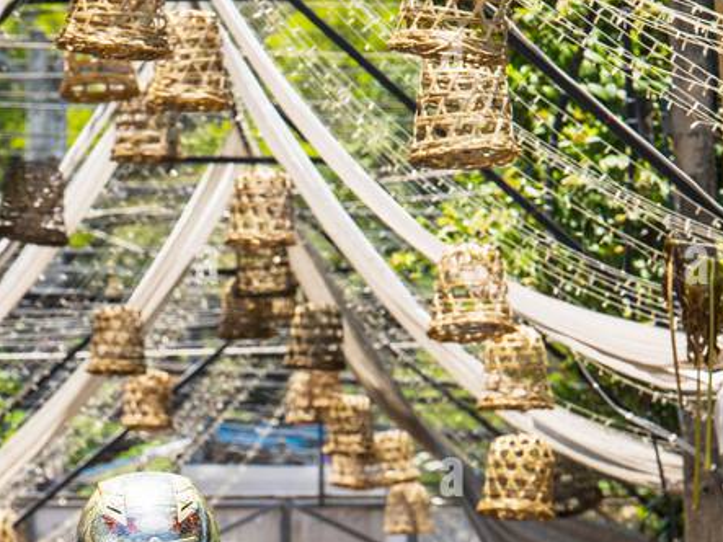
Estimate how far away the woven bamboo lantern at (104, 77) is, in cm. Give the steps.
Endpoints: (61, 79), (139, 88)
Physical size ≈ 33.3 cm
Apparent size = sqrt((139 - 61)^2 + (88 - 79)^2) = 79 px
Focal length ≈ 3550 px
Distance from the camera = focal length * physical size / apparent size = 3550 * 33.3 / 79 = 1496.4 cm
